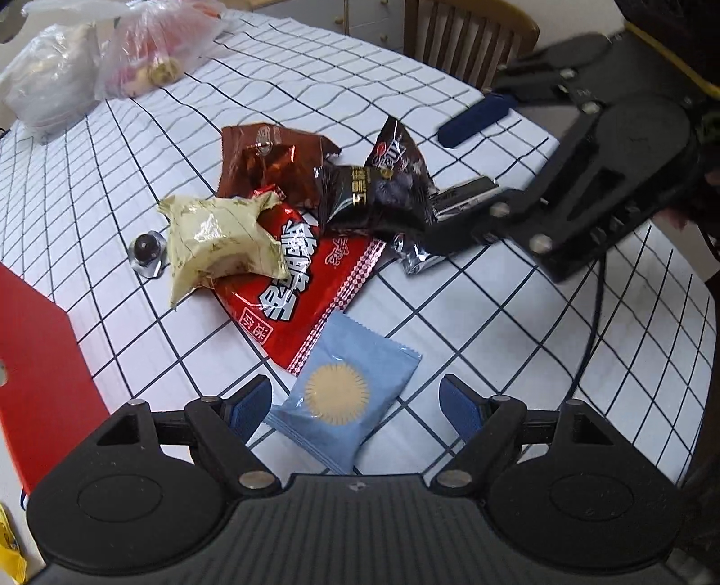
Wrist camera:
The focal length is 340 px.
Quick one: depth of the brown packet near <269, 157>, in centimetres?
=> 21.3
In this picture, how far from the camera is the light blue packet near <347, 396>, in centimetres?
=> 16.8
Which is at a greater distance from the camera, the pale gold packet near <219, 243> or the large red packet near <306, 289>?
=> large red packet
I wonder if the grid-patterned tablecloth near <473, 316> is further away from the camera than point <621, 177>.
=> yes
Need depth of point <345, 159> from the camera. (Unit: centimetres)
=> 27.5
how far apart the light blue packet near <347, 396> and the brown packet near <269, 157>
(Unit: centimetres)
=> 16.5
